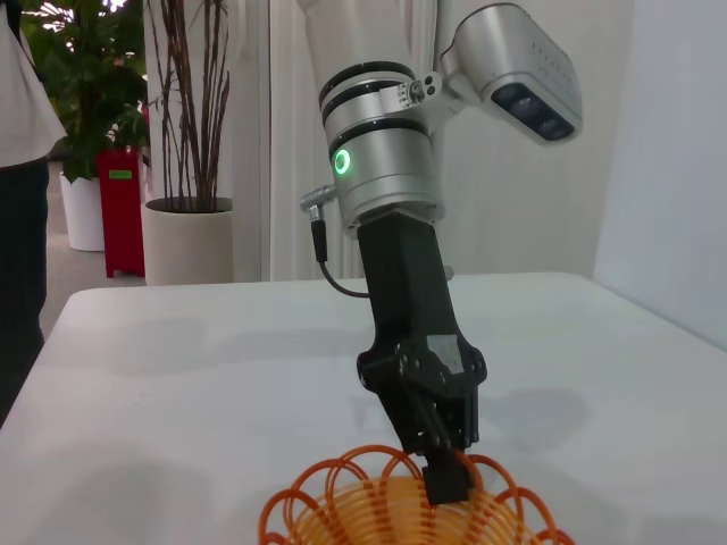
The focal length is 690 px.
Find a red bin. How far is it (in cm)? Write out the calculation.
Position in the image: (123, 210)
Edges: (117, 148), (122, 272)
Apparent size = sqrt((122 - 117)^2 + (272 - 148)^2) = 124 px
True size ≈ 53.1 cm
Distance from the camera = focal length * true size / apparent size = 690 * 53.1 / 124 = 295.5 cm
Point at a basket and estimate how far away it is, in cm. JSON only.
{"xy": [375, 511], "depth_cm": 34.8}
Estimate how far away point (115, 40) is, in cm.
261.6
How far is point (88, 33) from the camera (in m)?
2.597
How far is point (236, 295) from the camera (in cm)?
75.2
